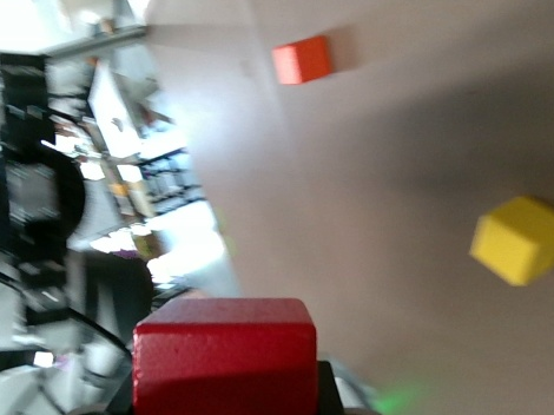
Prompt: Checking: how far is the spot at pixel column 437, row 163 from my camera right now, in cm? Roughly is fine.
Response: Roughly 49 centimetres.

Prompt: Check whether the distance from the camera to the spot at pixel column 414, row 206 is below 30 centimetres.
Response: No

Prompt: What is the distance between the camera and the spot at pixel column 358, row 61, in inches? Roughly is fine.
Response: The camera is 21 inches from the spot at pixel column 358, row 61.

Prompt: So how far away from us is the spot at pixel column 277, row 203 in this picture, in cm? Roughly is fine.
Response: Around 95 centimetres.

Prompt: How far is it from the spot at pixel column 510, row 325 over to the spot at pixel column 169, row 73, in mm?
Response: About 1118 millimetres apart.

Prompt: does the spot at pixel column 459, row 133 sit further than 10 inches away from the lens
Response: Yes

